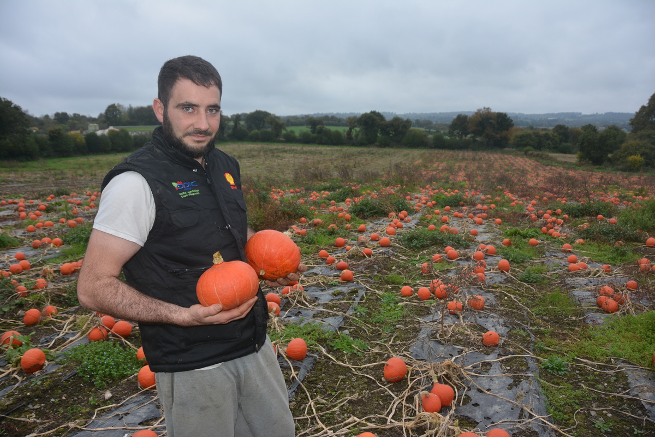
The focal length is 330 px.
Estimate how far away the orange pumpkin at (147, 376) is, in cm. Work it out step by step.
Endpoints: (146, 365), (146, 388)
Real span: about 23.5 cm
Span in pixels = 388 - 365 = 23 px
Distance = focal length * real span / span in pixels = 330 * 23.5 / 23 = 337.2 cm
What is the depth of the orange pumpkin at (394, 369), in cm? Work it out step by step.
Endpoints: (394, 357), (394, 382)
Real span: about 25.4 cm
Span in pixels = 382 - 357 = 25 px
Distance = focal length * real span / span in pixels = 330 * 25.4 / 25 = 335.3 cm
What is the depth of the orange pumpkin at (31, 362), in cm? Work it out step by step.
Endpoints: (33, 348), (33, 372)
Real span: about 26.3 cm
Span in pixels = 372 - 348 = 24 px
Distance = focal length * real span / span in pixels = 330 * 26.3 / 24 = 361.6 cm
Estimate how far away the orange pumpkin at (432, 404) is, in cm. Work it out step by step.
Endpoints: (421, 402), (441, 402)
Real span: about 16.9 cm
Span in pixels = 441 - 421 = 20 px
Distance = focal length * real span / span in pixels = 330 * 16.9 / 20 = 278.8 cm
